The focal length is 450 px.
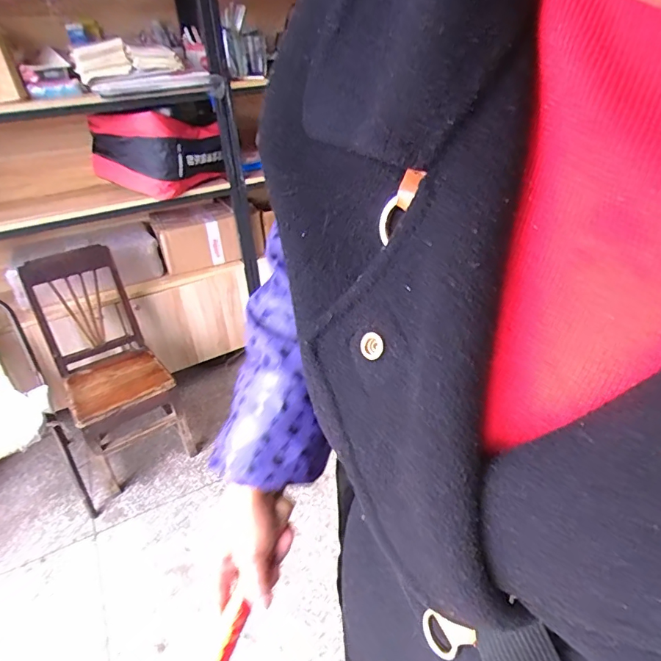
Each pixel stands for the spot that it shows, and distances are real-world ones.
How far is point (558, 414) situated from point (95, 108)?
5.459 ft

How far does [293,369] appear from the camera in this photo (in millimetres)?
367

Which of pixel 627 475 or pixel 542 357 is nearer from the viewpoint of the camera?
pixel 627 475

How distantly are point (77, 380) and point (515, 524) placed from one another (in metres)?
1.571

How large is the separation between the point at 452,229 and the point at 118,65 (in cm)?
166.0

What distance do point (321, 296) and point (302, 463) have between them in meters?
0.212

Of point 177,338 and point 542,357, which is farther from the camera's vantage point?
point 177,338

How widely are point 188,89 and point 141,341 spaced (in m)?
0.829

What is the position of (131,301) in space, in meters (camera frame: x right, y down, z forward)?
(-0.696, -0.101, 1.584)

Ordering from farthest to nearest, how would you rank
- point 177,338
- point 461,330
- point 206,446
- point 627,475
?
1. point 177,338
2. point 206,446
3. point 461,330
4. point 627,475

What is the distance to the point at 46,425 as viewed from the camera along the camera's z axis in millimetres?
1300

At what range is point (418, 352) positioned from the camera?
0.568 feet

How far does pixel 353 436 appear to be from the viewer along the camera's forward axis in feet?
0.634

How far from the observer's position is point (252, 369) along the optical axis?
1.271ft

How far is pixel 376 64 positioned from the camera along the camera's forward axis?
7.19 inches

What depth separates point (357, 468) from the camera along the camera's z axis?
0.191m

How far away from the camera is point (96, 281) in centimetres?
150.6

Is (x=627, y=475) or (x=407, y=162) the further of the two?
(x=407, y=162)

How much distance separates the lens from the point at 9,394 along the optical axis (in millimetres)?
1416

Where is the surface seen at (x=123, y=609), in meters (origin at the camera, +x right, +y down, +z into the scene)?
(-0.523, 0.707, 1.148)

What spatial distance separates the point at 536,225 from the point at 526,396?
0.200ft

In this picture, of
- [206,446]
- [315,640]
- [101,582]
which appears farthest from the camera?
[206,446]

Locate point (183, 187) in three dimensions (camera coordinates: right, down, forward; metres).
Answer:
(-0.486, -0.474, 1.508)
